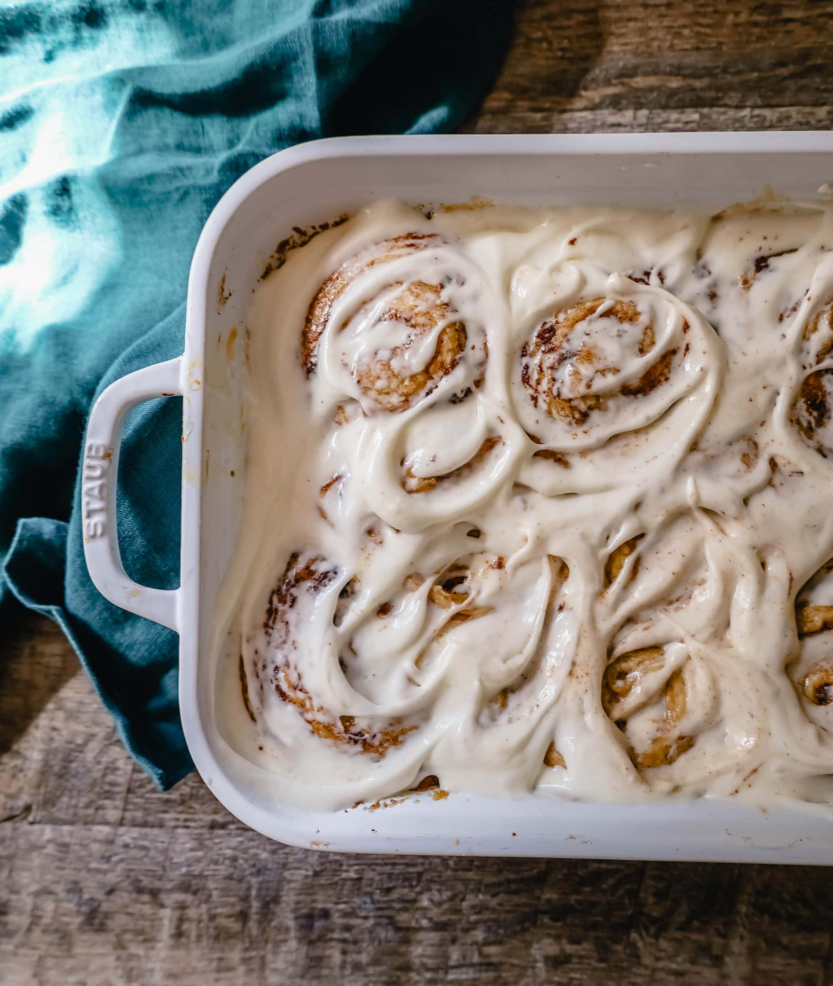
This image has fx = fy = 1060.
In the real world, how long is the embossed lettering at pixel [96, 487]?
31 millimeters

From where this photo was taken, how far away is the baking dish handle at pixel [104, 490]?
344 millimeters

